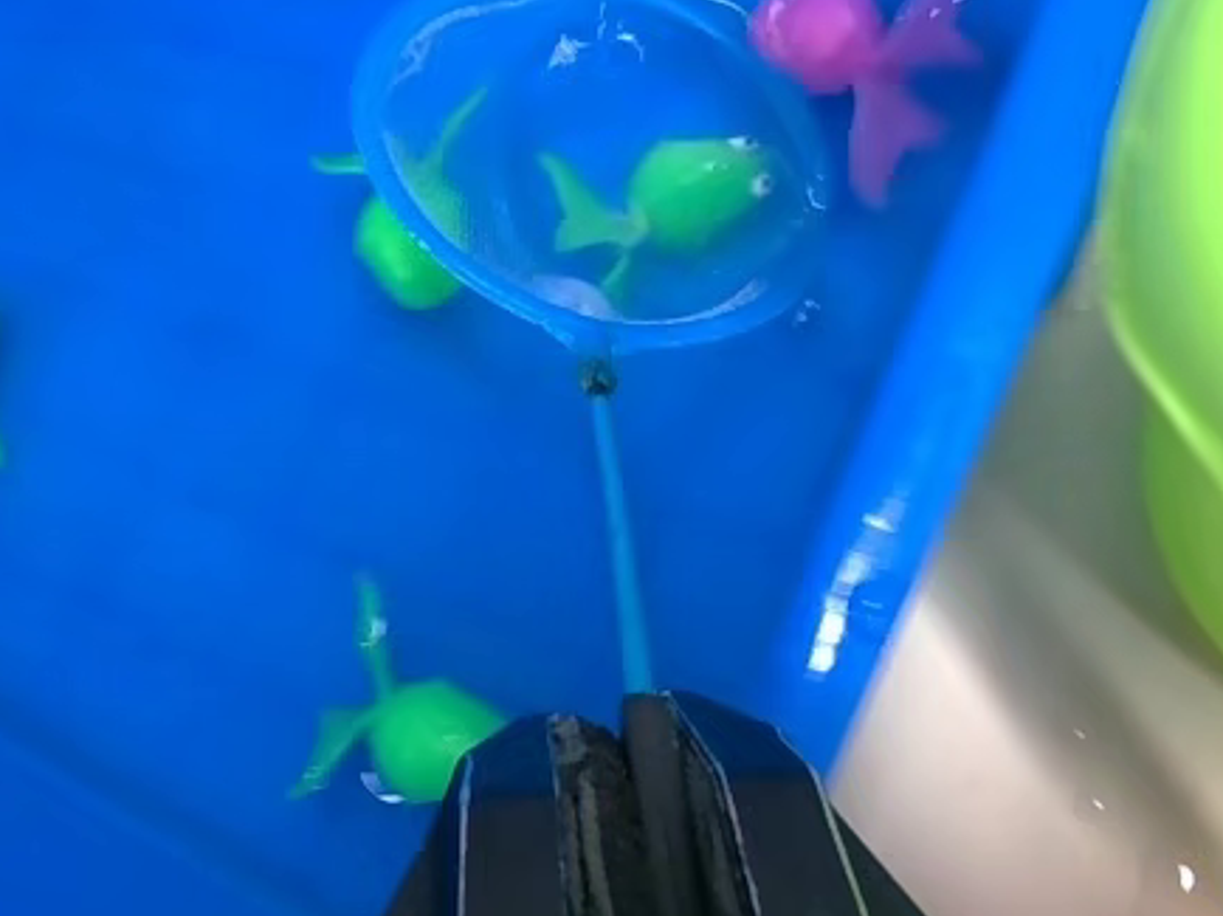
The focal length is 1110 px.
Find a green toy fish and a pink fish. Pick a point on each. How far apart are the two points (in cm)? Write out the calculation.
Green toy fish: at (697, 187), depth ≈ 16.5 cm
Pink fish: at (818, 32), depth ≈ 16.2 cm
Gap in the image plane ≈ 2.8 cm
Depth gap = 16.5 - 16.2 = 0.3 cm
Distance = √(gap in the image plane² + depth gap²) = √(2.8² + 0.3²) = 2.8 cm
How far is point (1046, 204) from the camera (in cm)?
10.0
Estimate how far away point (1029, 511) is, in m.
0.16
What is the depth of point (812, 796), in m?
0.07
